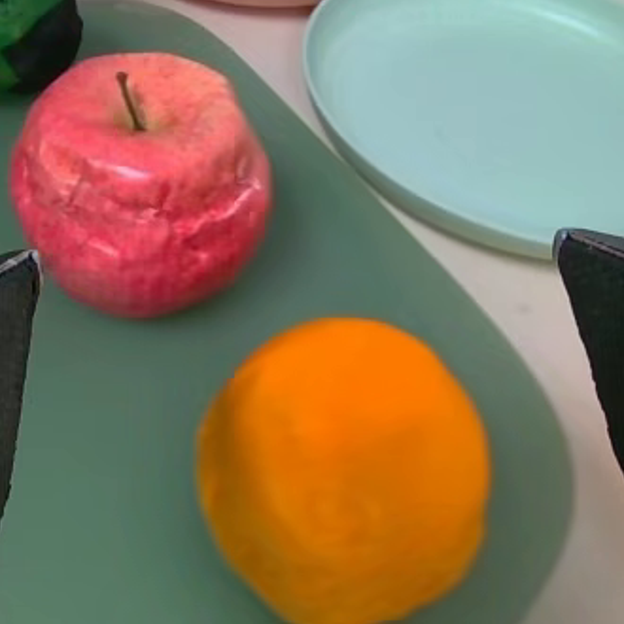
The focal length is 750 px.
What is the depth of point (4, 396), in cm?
8.6
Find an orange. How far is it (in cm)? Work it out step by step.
Pixel: (345, 458)
Endpoints: (260, 348), (429, 601)
Span in the image = √((429 − 260)² + (601 − 348)²) = 304 px
True span ≈ 6.4 cm
Distance = focal length × true span ÷ span in the image = 750 × 6.4 ÷ 304 = 15.8 cm
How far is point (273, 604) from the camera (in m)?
0.160
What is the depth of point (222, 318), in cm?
24.2
